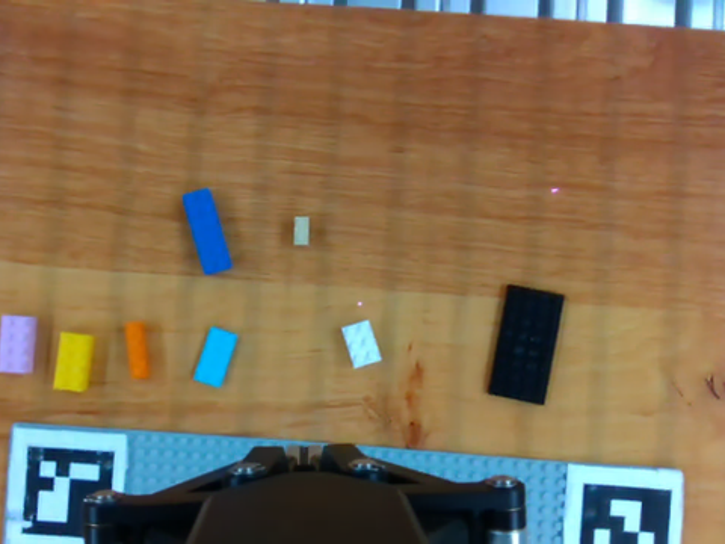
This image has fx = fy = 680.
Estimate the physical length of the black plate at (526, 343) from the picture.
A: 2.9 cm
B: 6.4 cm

B

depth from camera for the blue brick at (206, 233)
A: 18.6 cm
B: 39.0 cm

B

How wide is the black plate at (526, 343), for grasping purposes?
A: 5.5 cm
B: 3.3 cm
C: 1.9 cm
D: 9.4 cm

B

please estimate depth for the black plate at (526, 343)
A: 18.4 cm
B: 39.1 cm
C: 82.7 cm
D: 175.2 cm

B

